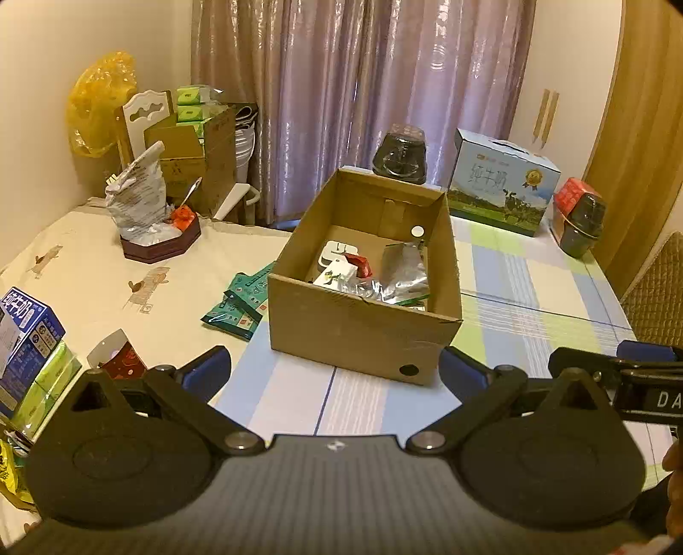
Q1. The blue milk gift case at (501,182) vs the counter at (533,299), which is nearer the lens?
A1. The counter

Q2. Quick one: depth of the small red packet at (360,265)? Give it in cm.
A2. Approximately 48.7 cm

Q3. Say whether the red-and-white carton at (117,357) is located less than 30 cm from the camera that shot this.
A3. No

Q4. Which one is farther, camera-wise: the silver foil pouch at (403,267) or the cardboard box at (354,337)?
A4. The silver foil pouch

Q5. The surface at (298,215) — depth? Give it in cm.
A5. Approximately 197.5 cm

